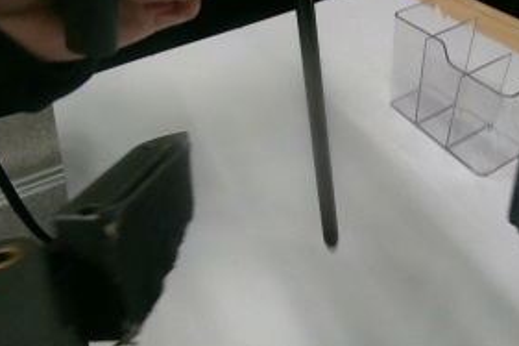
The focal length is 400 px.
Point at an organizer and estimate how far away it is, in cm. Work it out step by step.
Location: (462, 39)
Edge pixels: (434, 139), (490, 18)
Apparent size = √((490 - 434)² + (139 - 18)²) = 133 px
True size ≈ 11.4 cm
Depth = focal length · true size / apparent size = 400 · 11.4 / 133 = 34.3 cm
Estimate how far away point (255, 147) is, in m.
0.388
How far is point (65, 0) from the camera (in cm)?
18.3
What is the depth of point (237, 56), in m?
0.509
